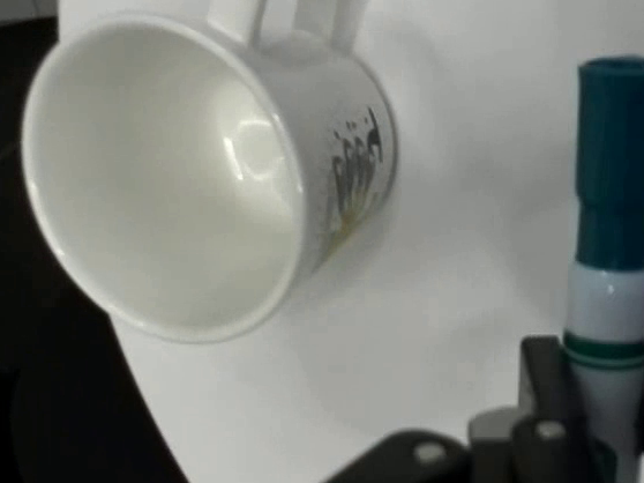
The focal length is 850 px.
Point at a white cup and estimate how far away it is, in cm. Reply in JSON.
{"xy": [196, 176], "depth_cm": 30.0}
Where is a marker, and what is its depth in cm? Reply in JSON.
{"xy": [628, 154], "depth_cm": 14.1}
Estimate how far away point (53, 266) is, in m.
1.249
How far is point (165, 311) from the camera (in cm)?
26.3
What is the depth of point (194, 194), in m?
0.297
